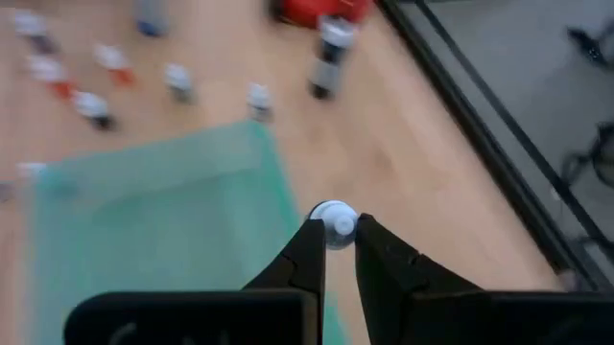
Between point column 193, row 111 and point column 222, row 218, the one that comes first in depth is point column 222, row 218.
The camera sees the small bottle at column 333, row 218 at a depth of 10.2 centimeters.
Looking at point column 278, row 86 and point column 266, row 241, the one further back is point column 278, row 86.
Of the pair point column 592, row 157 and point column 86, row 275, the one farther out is point column 592, row 157.
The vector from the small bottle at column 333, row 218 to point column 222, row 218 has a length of 21.6 centimeters.
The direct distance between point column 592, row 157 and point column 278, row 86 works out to 168.4 centimeters.
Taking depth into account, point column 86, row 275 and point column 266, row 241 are 15.2 centimeters apart.
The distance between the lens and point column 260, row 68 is 39.3 centimeters.
